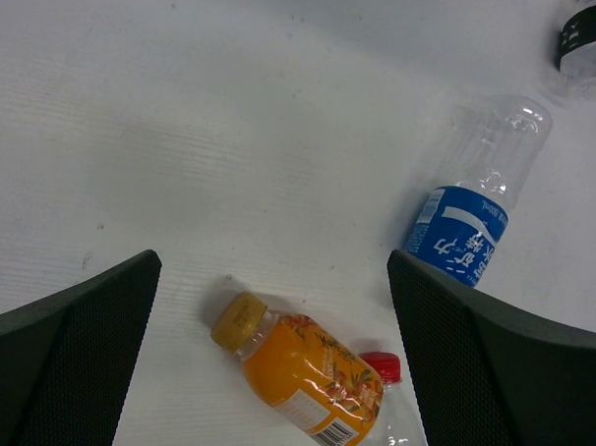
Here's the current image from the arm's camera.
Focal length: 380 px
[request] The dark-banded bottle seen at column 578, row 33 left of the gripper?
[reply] No.
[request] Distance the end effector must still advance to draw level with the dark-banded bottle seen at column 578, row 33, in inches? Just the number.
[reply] 11.8
